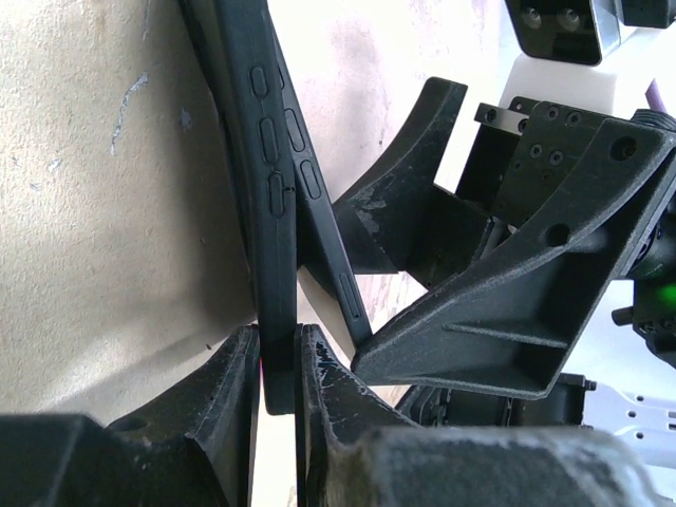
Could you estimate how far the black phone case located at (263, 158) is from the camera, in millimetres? Somewhere near 128 mm.
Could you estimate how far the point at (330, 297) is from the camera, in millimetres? Somewhere near 155 mm.
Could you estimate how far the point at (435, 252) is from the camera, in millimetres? Somewhere near 235 mm.
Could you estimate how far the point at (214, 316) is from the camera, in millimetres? Somewhere near 185 mm.
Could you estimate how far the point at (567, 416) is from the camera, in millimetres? Somewhere near 445 mm.
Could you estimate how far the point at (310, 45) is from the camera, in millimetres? Somewhere near 229 mm.
